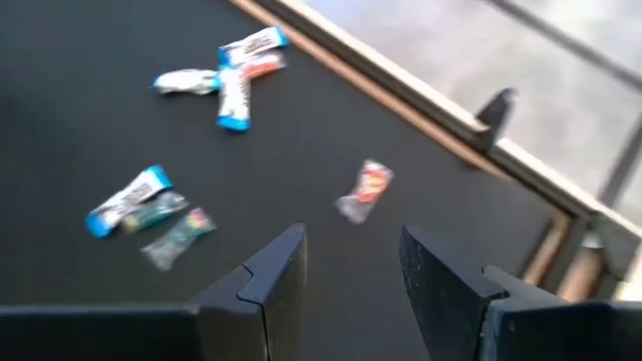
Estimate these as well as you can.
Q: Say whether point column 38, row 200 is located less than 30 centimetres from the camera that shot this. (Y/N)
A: N
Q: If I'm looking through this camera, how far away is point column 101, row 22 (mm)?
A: 462 millimetres
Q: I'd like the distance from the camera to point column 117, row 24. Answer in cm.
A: 46.3 centimetres
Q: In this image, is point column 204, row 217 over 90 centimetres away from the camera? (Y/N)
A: N
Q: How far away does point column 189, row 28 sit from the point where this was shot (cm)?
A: 46.8 centimetres
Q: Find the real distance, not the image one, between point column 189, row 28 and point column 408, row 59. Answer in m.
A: 1.236 metres
